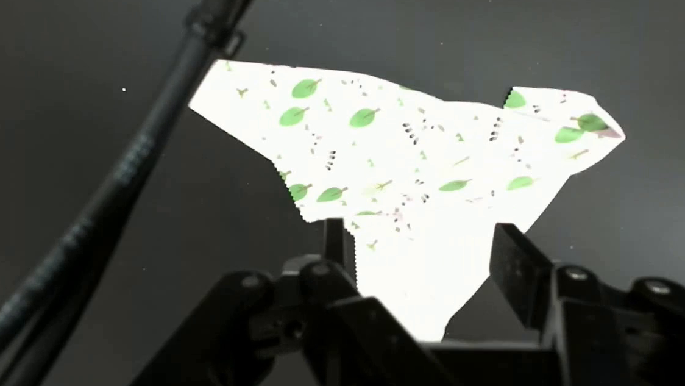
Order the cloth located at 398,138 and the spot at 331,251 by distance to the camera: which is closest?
Of the cloth located at 398,138 and the spot at 331,251, the camera is closer to the spot at 331,251.
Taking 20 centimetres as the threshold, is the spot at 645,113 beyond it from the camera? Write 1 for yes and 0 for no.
1
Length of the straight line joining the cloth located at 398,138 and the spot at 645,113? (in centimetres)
As the crow flies, the cloth located at 398,138 to the spot at 645,113 is 17.7 centimetres.
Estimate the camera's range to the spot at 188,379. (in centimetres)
The depth at the spot at 188,379 is 8.3 centimetres.
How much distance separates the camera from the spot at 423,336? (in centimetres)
The spot at 423,336 sits 34.4 centimetres from the camera.
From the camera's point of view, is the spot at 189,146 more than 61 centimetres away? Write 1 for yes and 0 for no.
0
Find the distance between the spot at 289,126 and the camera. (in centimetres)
The depth at the spot at 289,126 is 32.8 centimetres.
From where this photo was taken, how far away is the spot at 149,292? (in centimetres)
From the viewpoint of this photo, the spot at 149,292 is 34.8 centimetres away.
